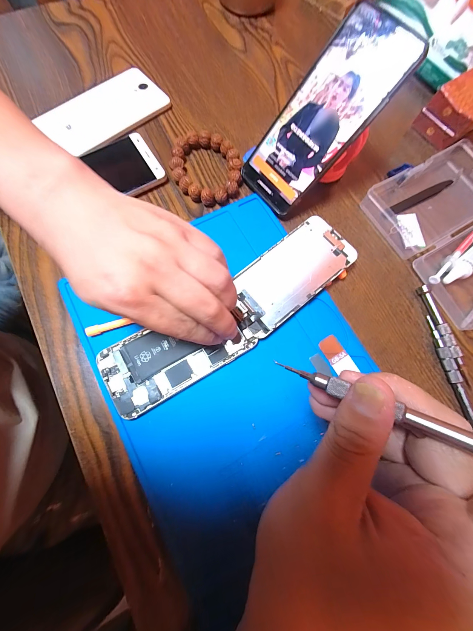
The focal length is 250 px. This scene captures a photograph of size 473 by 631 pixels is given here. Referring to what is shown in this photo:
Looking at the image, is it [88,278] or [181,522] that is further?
[181,522]

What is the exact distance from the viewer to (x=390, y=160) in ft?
1.001

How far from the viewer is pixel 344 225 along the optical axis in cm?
27.7

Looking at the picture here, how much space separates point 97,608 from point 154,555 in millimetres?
293

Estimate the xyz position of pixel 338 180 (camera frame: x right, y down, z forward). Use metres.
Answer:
(0.119, -0.158, 0.290)

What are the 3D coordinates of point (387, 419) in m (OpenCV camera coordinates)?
(0.062, 0.042, 0.101)

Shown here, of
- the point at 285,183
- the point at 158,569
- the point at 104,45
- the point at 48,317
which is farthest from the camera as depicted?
the point at 104,45

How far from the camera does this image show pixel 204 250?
174 mm

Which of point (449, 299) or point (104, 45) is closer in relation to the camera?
point (449, 299)

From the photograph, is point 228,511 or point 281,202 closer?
point 228,511

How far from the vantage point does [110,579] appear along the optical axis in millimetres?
366

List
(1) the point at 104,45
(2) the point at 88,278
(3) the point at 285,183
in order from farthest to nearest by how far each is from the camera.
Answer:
(1) the point at 104,45
(3) the point at 285,183
(2) the point at 88,278

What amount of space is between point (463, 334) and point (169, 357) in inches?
11.47

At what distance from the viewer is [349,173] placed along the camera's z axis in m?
0.294

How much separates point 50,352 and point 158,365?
0.101 metres

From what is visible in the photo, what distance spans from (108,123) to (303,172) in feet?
0.857

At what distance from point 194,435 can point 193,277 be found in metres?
0.141

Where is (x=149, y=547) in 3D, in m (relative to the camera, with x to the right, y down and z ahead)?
(-0.068, 0.182, 0.195)

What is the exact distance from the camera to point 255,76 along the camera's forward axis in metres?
0.329

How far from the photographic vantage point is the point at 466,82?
286mm

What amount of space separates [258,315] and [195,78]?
0.334 meters

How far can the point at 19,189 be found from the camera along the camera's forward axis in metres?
0.162

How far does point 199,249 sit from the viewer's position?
173 millimetres
